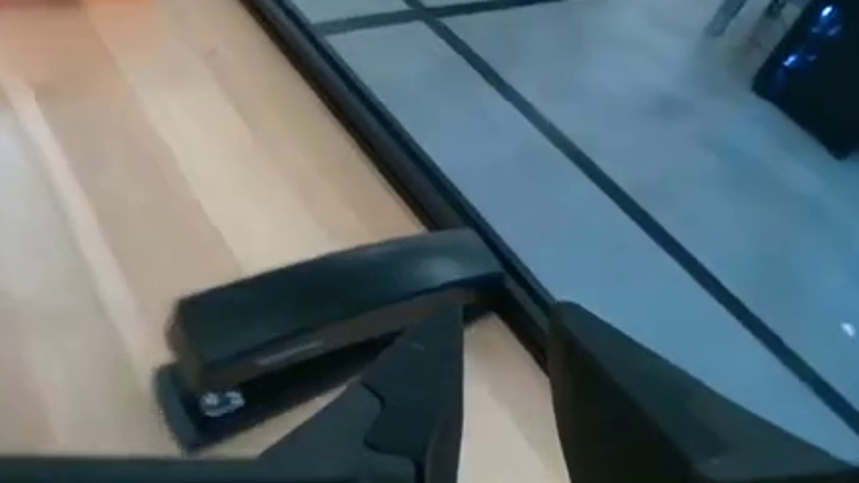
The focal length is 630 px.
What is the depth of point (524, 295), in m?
0.305
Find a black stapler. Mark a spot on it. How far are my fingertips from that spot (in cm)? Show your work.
Where the fingertips would meet: pixel (499, 339), depth ≈ 10.9 cm
Black stapler: pixel (273, 334), depth ≈ 22.0 cm
Forward = object depth − fingertip depth = 22.0 − 10.9 = 11.1 cm
Right of the fingertips ≈ -6.8 cm
Down from the fingertips ≈ 1.7 cm
Straight-line distance = √(forward² + right² + down²) = √(11.1² + (-6.8)² + 1.7²) = 13.1 cm
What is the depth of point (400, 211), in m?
0.349
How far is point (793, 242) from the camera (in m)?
1.953
